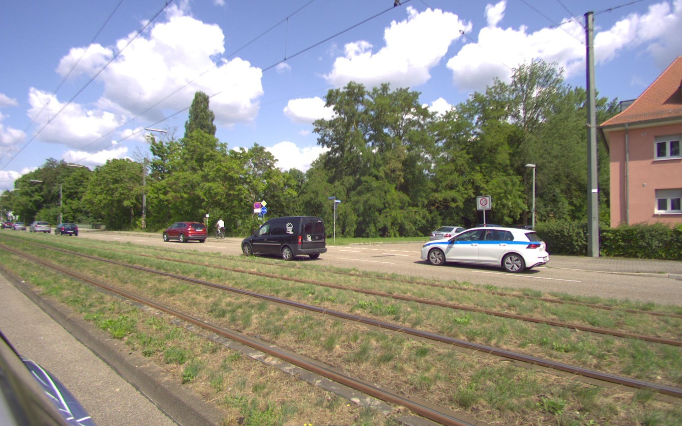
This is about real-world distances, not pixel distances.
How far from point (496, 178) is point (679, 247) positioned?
29.3 meters

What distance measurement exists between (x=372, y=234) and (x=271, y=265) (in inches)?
1051

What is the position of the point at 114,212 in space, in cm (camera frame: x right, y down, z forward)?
(-3946, 15, 6329)

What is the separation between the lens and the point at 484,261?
11.9m

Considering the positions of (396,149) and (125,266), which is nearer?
(125,266)

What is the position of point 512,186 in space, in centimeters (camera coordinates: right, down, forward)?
(1968, -277, 3961)

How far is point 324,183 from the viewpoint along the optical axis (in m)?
37.1

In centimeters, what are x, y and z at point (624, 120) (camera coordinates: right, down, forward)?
(1617, -496, 1982)

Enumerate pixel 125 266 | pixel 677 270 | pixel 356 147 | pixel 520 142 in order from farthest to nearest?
pixel 520 142 > pixel 356 147 > pixel 677 270 > pixel 125 266

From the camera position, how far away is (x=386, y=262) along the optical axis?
526 inches

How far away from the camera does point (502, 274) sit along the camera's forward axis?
1071 cm

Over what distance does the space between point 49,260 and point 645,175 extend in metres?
27.8

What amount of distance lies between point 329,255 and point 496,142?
38.0m

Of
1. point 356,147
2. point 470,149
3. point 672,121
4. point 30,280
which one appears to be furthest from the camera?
point 470,149

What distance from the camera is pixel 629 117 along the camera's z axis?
65.0 ft

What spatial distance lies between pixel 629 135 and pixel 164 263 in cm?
2430

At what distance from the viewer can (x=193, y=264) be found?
404 inches

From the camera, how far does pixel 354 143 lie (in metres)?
36.3

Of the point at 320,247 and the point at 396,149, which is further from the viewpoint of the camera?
the point at 396,149

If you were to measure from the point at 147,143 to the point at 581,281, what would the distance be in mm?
49294

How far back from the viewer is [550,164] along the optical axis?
43.5m

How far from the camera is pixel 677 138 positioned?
1893 centimetres

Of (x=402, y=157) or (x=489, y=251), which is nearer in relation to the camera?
(x=489, y=251)
